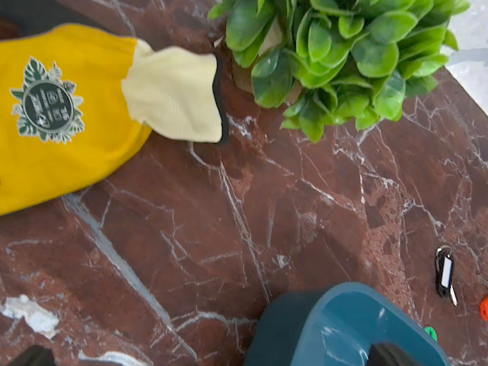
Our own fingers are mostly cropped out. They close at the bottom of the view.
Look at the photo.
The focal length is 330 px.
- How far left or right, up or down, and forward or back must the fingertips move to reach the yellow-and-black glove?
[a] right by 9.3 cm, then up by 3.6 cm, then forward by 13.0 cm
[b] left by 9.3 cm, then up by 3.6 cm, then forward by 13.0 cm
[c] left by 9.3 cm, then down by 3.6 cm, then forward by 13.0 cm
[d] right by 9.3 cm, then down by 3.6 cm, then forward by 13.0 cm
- [b]
